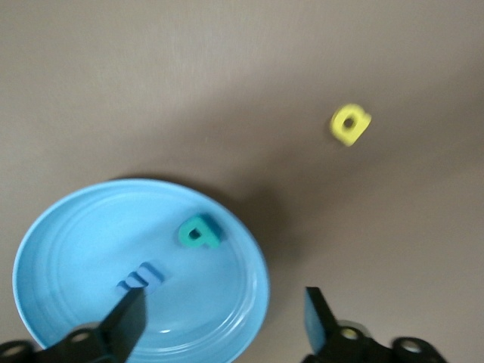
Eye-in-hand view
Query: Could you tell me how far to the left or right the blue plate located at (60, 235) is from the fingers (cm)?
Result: 13.2 to the left
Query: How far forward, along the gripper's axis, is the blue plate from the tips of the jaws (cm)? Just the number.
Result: 6.3
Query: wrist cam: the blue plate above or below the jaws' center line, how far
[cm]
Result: 1.7 up
